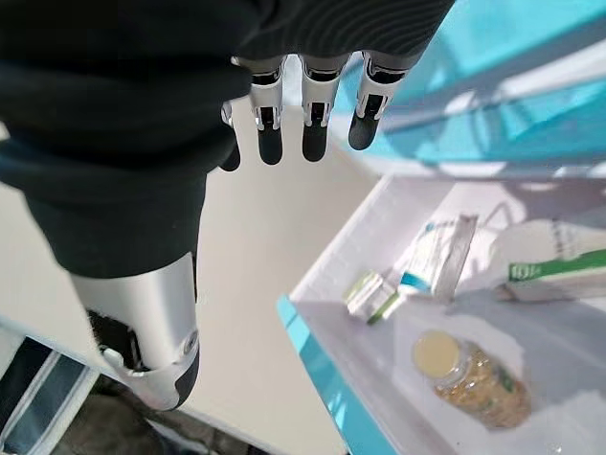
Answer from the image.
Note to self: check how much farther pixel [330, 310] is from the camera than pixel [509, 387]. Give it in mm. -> 203 mm
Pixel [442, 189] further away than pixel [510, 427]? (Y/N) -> Y
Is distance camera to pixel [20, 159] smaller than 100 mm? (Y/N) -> Y
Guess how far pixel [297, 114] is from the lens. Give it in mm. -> 676 mm
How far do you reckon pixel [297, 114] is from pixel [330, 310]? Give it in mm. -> 451 mm
